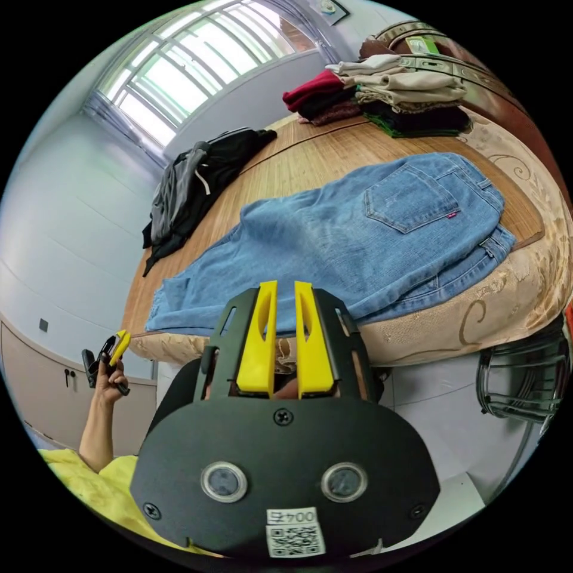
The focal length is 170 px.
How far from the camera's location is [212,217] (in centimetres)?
61.6

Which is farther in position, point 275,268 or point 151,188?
point 151,188

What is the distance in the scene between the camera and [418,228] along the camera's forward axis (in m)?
0.201

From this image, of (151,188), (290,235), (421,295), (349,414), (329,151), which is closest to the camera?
(349,414)

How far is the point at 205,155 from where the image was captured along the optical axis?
59.9cm

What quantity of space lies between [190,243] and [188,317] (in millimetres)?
401

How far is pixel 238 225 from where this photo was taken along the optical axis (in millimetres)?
423

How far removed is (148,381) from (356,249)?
7.431 feet

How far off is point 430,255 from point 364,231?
110 mm

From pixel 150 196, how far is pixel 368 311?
261.8 centimetres

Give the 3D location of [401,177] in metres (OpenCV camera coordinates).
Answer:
(0.239, -0.232, 0.240)

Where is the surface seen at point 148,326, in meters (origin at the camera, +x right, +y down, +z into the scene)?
(-0.564, 0.145, 0.545)

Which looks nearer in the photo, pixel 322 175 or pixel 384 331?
pixel 384 331

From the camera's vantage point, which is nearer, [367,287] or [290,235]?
[367,287]

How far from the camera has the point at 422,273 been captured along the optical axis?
16.4 centimetres

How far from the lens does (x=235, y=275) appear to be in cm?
36.9

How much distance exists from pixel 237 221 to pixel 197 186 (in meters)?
0.432

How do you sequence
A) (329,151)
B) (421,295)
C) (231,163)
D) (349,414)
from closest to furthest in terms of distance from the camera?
(349,414) → (421,295) → (329,151) → (231,163)

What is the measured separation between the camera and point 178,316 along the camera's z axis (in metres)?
0.403

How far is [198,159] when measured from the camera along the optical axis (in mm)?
588

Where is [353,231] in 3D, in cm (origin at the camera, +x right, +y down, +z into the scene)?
(11.5, -9.9, 25.3)

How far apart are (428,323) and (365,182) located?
0.292m

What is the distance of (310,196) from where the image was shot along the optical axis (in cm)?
33.0
